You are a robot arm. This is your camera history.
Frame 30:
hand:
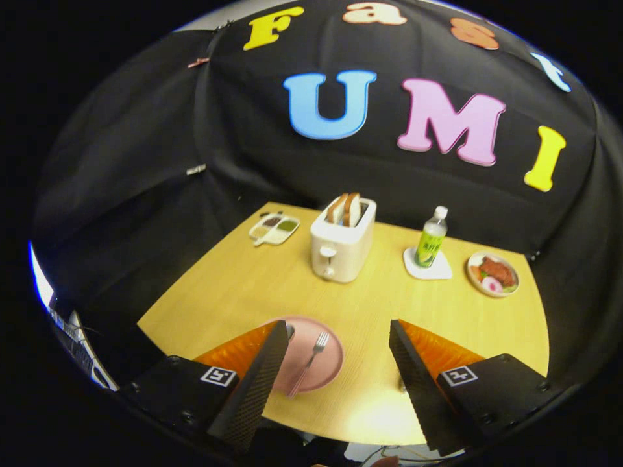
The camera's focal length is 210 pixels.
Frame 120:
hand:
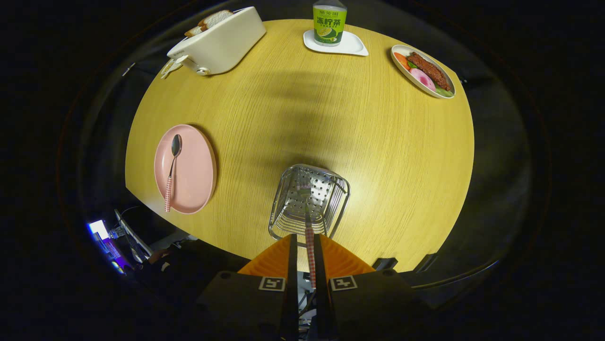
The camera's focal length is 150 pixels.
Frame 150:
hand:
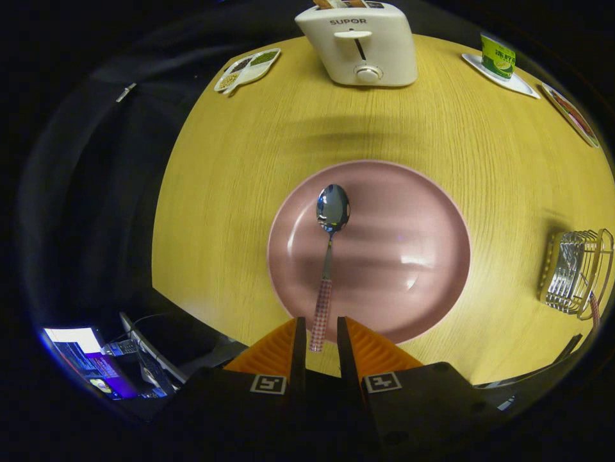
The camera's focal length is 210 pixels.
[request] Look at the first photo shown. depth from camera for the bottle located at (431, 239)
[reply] The distance from the camera to the bottle located at (431, 239) comes out to 48.8 centimetres.
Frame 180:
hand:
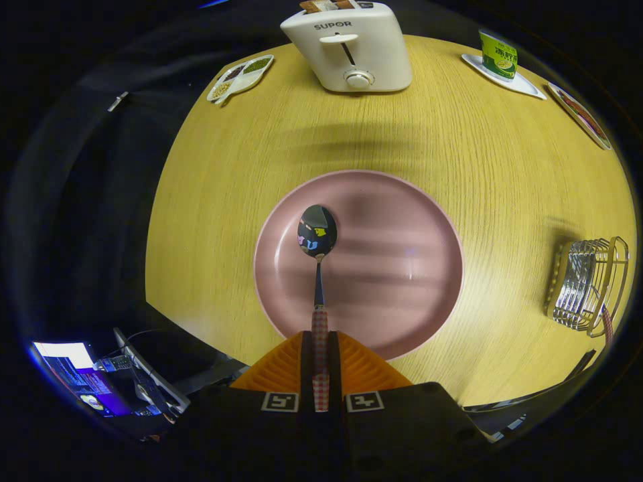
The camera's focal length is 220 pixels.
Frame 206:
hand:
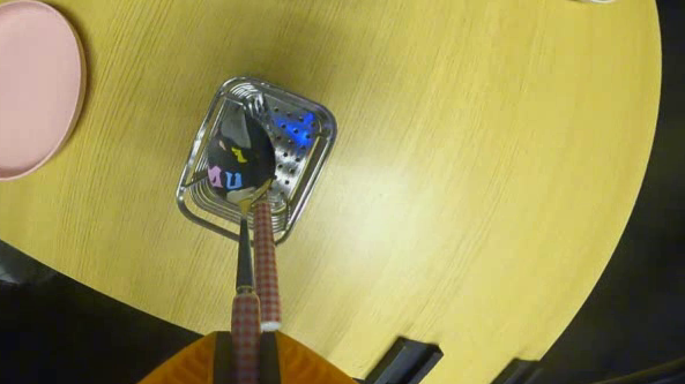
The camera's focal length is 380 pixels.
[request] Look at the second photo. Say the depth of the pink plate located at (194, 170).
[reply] Looking through the camera, the pink plate located at (194, 170) is about 26.8 centimetres away.
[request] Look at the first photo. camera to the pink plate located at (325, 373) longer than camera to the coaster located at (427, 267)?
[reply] No
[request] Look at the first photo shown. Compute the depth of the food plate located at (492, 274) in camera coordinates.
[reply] The z-distance from the camera to the food plate located at (492, 274) is 45.9 centimetres.
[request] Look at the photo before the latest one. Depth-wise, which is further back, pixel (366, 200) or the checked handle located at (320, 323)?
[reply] Depth comparison of pixel (366, 200) and the checked handle located at (320, 323): the farther is pixel (366, 200).
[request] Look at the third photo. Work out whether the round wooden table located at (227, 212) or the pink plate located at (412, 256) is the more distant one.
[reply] Of the round wooden table located at (227, 212) and the pink plate located at (412, 256), the one sitting further away is the round wooden table.
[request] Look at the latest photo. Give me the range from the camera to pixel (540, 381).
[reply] Pixel (540, 381) appears at a camera distance of 38.8 centimetres.
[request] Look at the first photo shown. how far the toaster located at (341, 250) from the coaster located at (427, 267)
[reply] The straight-line distance between the toaster located at (341, 250) and the coaster located at (427, 267) is 28.9 centimetres.
